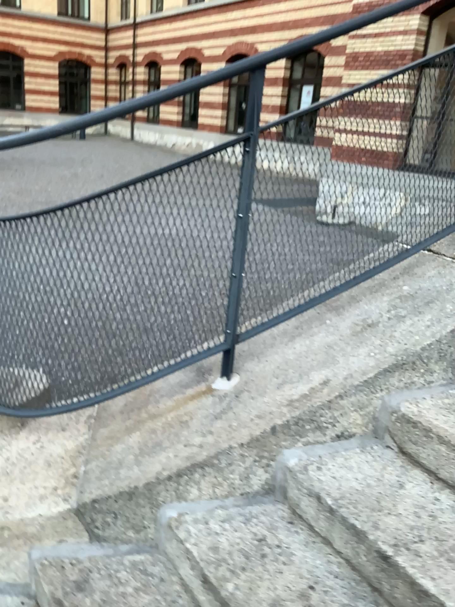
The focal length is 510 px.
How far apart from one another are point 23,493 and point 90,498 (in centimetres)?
21

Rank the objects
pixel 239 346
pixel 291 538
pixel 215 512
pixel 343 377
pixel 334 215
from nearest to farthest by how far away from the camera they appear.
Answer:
pixel 291 538
pixel 215 512
pixel 343 377
pixel 334 215
pixel 239 346

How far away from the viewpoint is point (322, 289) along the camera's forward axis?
1758 mm

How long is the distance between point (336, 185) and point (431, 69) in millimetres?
460

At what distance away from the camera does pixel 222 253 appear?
5.13 ft

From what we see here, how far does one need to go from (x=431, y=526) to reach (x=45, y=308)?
1.24 metres

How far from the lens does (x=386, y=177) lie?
1659 mm

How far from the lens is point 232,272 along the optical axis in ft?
5.18

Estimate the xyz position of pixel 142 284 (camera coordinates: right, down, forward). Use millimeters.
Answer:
(-259, -38, 1562)

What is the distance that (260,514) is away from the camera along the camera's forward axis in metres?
1.42

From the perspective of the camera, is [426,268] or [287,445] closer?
[287,445]

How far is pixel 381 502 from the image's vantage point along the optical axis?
1.33 meters

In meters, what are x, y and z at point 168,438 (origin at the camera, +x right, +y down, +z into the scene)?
(-0.18, 0.43, 1.52)

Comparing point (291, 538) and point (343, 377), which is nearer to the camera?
point (291, 538)

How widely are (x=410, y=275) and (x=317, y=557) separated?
1054 millimetres

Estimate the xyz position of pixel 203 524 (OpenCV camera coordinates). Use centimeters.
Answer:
(-6, 62, 139)

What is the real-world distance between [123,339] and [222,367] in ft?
1.17

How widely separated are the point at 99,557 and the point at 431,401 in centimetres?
106

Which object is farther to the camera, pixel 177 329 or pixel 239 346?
pixel 239 346

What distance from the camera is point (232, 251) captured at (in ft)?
5.11

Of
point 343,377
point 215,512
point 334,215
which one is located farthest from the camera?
point 334,215

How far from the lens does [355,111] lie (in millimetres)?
1540

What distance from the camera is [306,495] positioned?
55.3 inches
